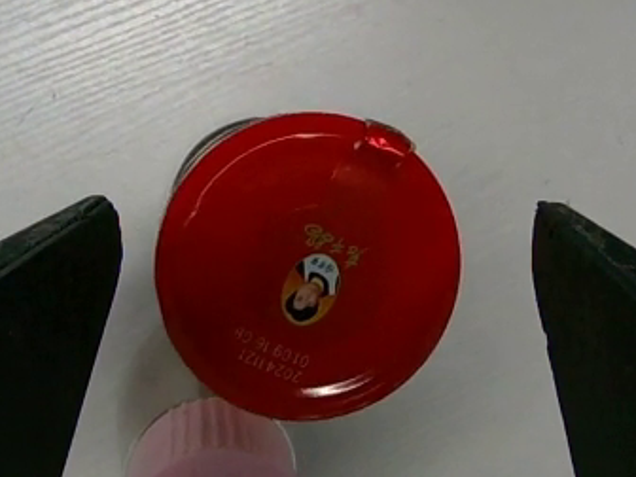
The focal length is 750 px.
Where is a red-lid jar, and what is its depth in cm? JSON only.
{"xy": [311, 243], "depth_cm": 15.3}
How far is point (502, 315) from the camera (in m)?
0.31
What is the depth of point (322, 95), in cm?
29.2
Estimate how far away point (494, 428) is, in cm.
30.7
